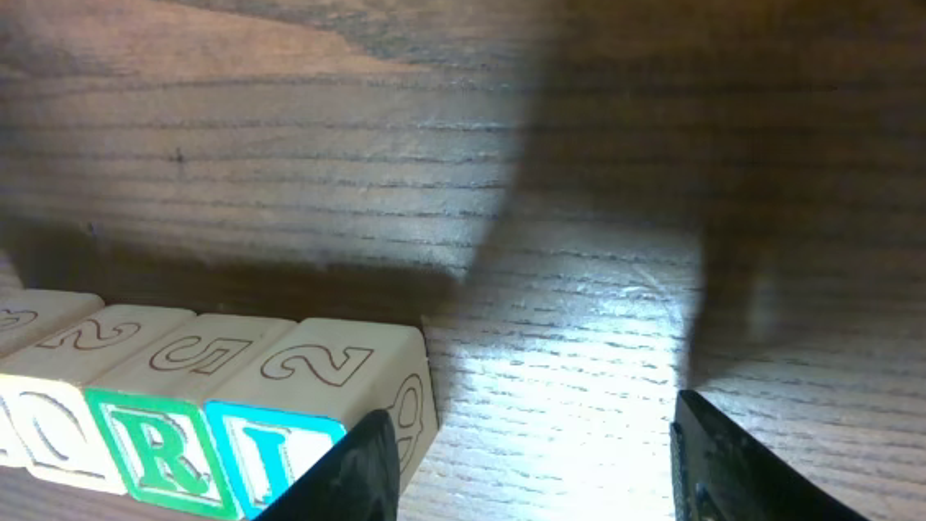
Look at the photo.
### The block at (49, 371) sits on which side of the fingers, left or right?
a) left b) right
a) left

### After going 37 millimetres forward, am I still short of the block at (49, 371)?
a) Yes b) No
b) No

